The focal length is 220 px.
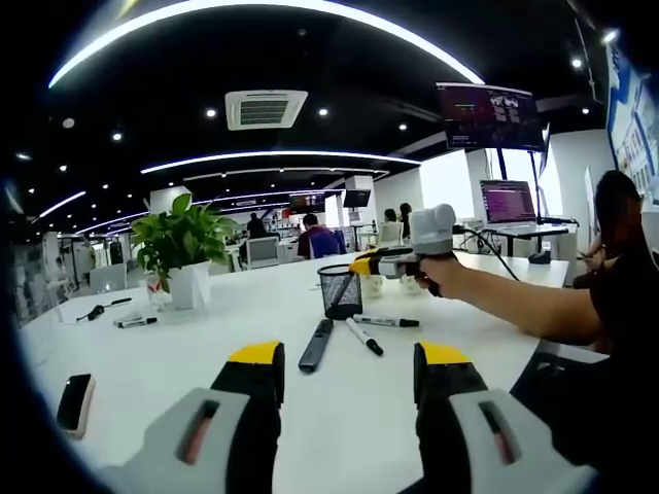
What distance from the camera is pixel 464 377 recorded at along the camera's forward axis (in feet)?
0.223

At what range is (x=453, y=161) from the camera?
4.629 m

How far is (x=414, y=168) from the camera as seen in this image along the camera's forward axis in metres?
5.440

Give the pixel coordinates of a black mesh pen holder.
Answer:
(341, 291)

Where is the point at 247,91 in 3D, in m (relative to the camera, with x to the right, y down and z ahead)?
(-1.023, -1.730, 1.718)

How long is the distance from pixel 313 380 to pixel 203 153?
4676mm

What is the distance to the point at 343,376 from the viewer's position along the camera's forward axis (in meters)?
0.244

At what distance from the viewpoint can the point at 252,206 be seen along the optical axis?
228.28 inches

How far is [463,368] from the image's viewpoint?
0.074 meters

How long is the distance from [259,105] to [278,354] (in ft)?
9.279

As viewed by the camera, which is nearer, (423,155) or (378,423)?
(378,423)

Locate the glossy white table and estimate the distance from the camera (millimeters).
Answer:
(185, 350), 294 millimeters

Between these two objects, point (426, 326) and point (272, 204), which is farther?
point (272, 204)

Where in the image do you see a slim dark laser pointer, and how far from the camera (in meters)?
(316, 345), 0.309 meters

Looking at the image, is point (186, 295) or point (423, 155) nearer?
point (186, 295)

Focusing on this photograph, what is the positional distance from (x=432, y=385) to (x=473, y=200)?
547.7cm

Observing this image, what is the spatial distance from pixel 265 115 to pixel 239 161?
2.528m

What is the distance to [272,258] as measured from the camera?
9.522 feet

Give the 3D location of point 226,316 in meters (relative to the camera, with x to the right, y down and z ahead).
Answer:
(-0.292, 0.165, 0.474)

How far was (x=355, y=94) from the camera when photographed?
2.619 m
